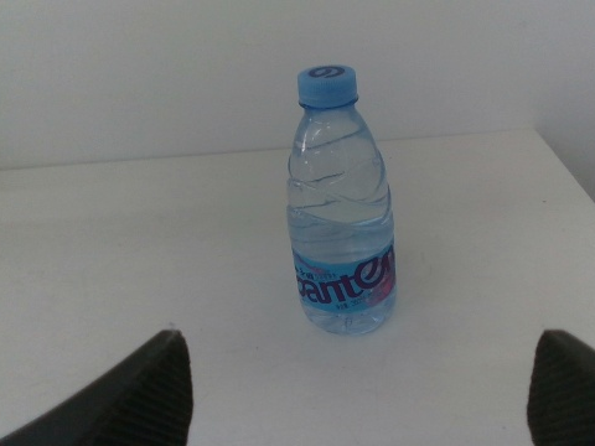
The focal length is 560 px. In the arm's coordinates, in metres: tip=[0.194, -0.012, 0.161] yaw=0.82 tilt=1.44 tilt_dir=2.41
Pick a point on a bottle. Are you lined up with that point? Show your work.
Bottle: pixel (340, 222)
Spot straight below the gripper: below the image
Error right in the image ~ -0.007 m
Error up in the image ~ 0.193 m
Image right, in the arm's axes = (cos(yaw), sin(yaw)) = (cos(0.82), sin(0.82)) = (0.682, 0.731)
Image up, in the arm's axes = (-sin(yaw), cos(yaw)) = (-0.731, 0.682)
Move = error right * image right + error up * image up = -0.007 * (0.682, 0.731) + 0.193 * (-0.731, 0.682) = (-0.146, 0.127) m
New position = tip + move = (0.194, -0.012) + (-0.146, 0.127) = (0.048, 0.115) m
Length of the move = sqrt((-0.146)**2 + 0.127**2) = 0.194 m
Lined up (within 0.02 m)? 0.194 >= 0.02, so no
